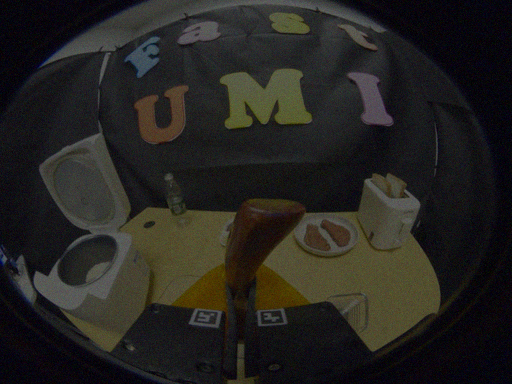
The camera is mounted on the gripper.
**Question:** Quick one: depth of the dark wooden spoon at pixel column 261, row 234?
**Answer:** about 8.1 centimeters

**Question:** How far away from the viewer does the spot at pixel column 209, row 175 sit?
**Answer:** about 71.9 centimeters

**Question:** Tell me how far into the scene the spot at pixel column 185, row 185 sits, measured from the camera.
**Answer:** about 74.5 centimeters

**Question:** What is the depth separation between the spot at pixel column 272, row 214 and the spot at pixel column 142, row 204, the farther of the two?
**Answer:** about 73.2 centimeters

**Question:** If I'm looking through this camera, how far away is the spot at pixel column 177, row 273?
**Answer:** about 36.3 centimeters

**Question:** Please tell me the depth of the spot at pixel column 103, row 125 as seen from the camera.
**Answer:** about 60.8 centimeters

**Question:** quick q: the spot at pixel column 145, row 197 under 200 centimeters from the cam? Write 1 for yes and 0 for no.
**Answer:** 1

